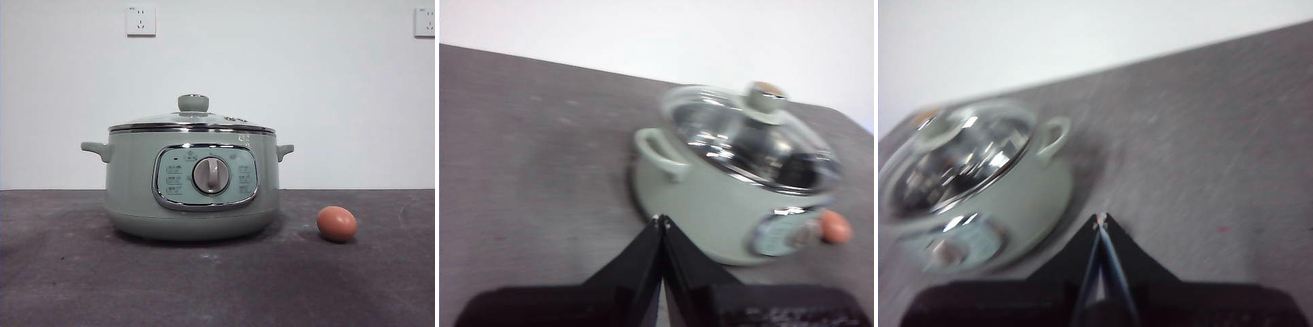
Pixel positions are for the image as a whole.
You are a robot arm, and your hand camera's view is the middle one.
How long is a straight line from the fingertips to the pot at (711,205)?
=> Approximately 197 mm.
